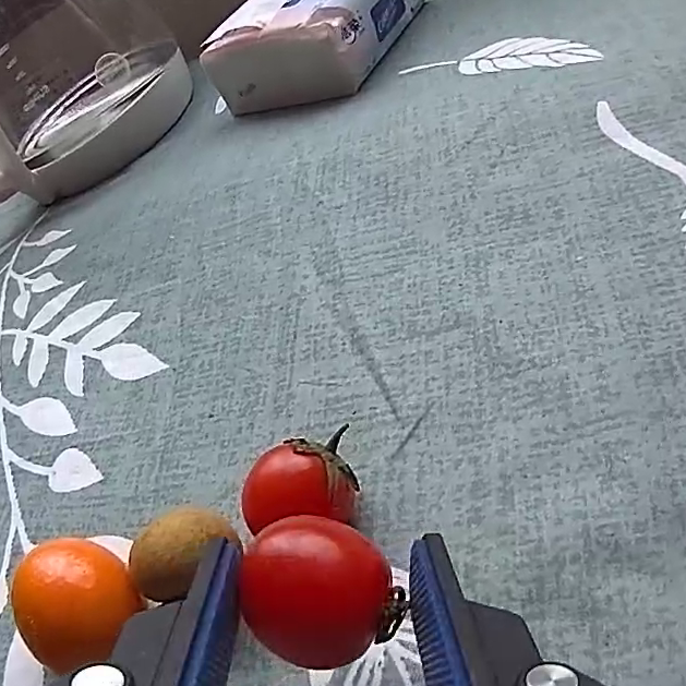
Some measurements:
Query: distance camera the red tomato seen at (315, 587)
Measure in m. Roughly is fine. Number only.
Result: 0.11
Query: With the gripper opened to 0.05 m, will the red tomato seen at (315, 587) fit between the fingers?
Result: yes
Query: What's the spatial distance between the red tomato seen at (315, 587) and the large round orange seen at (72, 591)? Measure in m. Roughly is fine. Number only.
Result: 0.07
